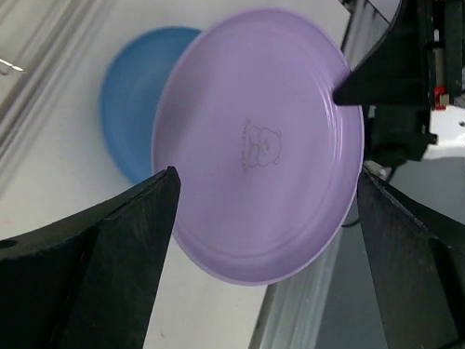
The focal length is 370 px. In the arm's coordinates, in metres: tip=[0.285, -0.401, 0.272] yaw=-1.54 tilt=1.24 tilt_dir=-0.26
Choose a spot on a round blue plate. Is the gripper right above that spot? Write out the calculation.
Round blue plate: pixel (139, 72)
Going straight down, the gripper lands at: (104, 203)
Offset right in the picture ≈ 0.015 m
Offset up in the picture ≈ 0.137 m
Picture right, in the arm's axes = (cos(yaw), sin(yaw)) = (cos(-1.54), sin(-1.54)) = (0.031, -1.000)
Picture up, in the arm's axes = (-sin(yaw), cos(yaw)) = (1.000, 0.031)
Move = offset right × picture right + offset up × picture up = 0.015 × (0.031, -1.000) + 0.137 × (1.000, 0.031) = (0.137, -0.011) m
Goal = tip + move = (0.285, -0.401) + (0.137, -0.011) = (0.422, -0.412) m
Distance to move = √(0.137² + (-0.011)²) = 0.137 m
Lined up (within 0.02 m)? 0.137 ≥ 0.02, so no
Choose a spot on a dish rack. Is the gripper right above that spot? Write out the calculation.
Dish rack: pixel (37, 8)
Going straight down, the gripper lands at: (104, 203)
Offset right in the picture ≈ -0.082 m
Offset up in the picture ≈ 0.169 m
Picture right, in the arm's axes = (cos(yaw), sin(yaw)) = (cos(-1.54), sin(-1.54)) = (0.031, -1.000)
Picture up, in the arm's axes = (-sin(yaw), cos(yaw)) = (1.000, 0.031)
Move = offset right × picture right + offset up × picture up = -0.082 × (0.031, -1.000) + 0.169 × (1.000, 0.031) = (0.166, 0.087) m
Goal = tip + move = (0.285, -0.401) + (0.166, 0.087) = (0.451, -0.314) m
Distance to move = √(0.166² + 0.087²) = 0.187 m
Lined up (within 0.02 m)? 0.187 ≥ 0.02, so no
